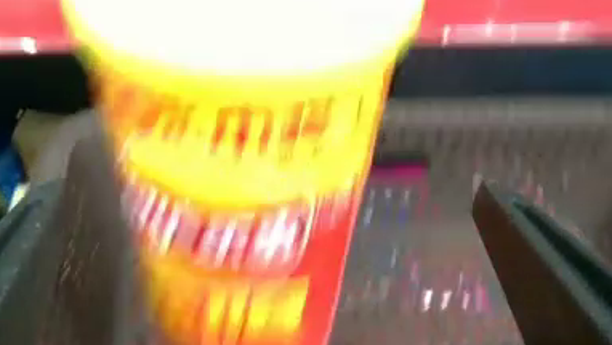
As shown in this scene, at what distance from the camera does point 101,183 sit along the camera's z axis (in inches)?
10.15

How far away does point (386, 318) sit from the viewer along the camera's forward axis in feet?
0.934

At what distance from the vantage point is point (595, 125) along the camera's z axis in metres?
0.339

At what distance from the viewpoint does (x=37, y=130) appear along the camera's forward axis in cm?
58.8

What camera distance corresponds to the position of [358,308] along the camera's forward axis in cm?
28.5

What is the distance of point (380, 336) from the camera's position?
0.913ft

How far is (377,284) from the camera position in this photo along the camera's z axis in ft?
0.964

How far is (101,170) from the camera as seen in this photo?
0.259m

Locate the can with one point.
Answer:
(242, 243)
